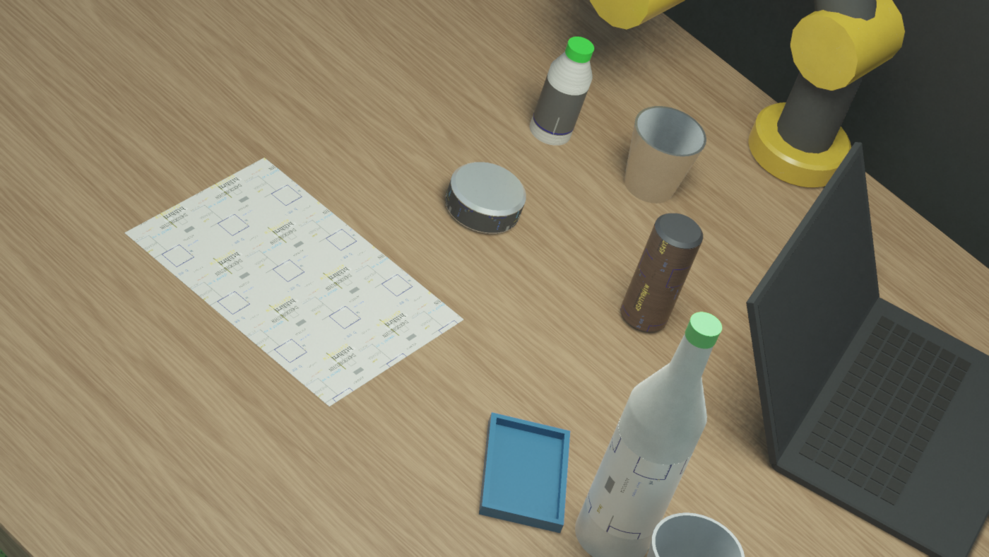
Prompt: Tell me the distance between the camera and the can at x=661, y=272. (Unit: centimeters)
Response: 272

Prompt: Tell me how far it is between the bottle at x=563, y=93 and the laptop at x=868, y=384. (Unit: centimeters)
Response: 47

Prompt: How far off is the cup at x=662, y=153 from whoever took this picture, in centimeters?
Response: 288

